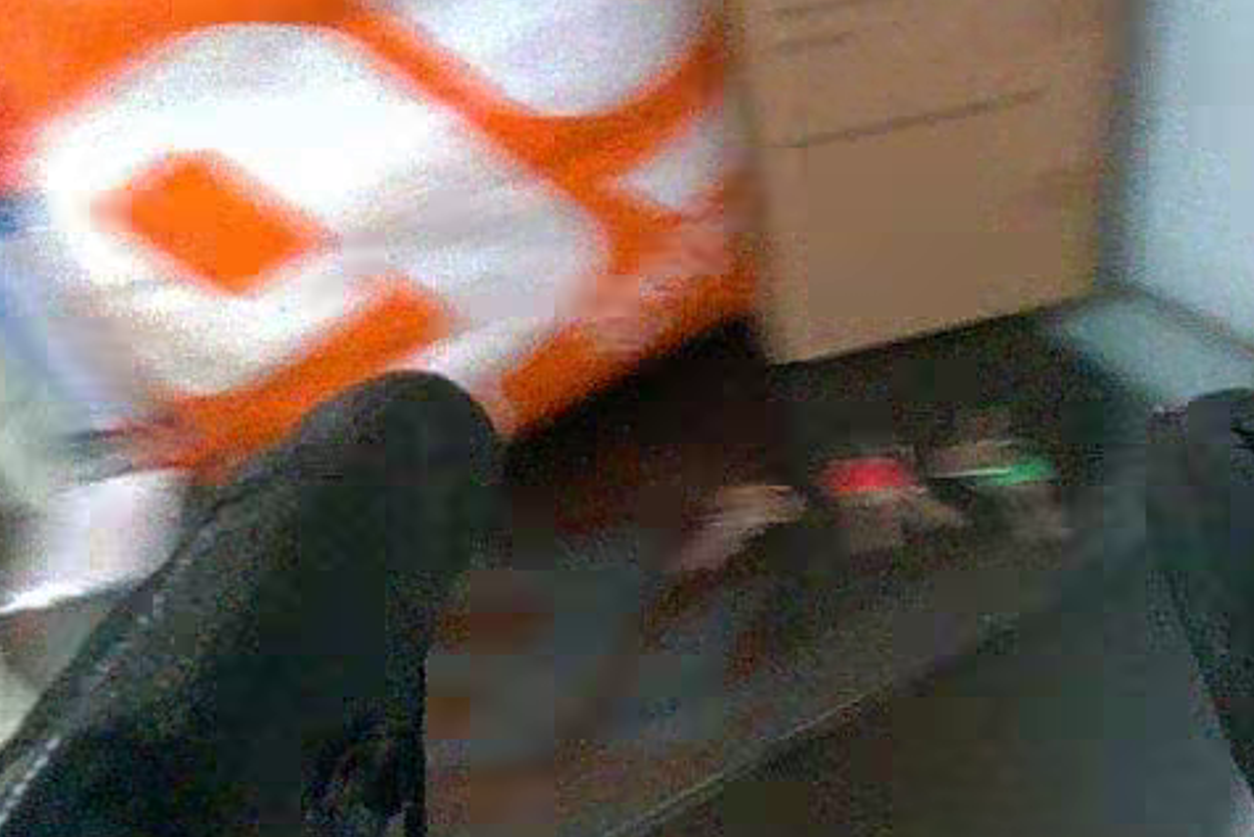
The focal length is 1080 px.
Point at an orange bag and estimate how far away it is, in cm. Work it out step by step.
Pixel: (339, 14)
Edge pixels: (5, 102), (716, 19)
Span in pixels = sqrt((716 - 5)^2 + (102 - 19)^2) = 716 px
Real span ≈ 28.8 cm
Depth = focal length * real span / span in pixels = 1080 * 28.8 / 716 = 43.4 cm
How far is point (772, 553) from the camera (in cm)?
46.8
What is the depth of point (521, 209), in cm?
47.4
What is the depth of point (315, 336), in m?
0.461
